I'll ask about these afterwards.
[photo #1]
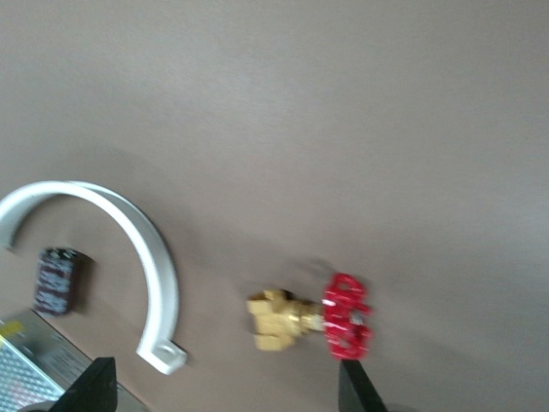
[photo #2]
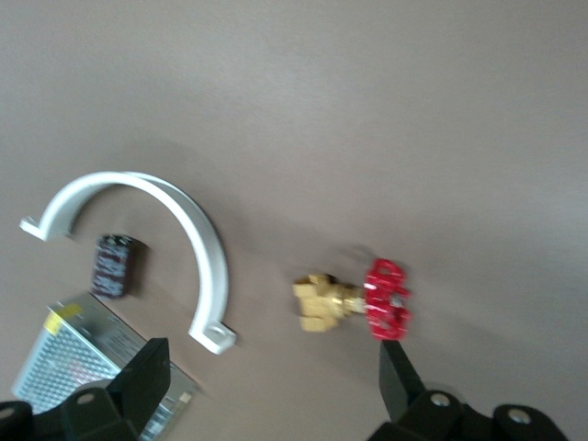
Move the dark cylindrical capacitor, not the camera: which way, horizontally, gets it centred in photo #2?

right

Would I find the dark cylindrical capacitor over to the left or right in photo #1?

left

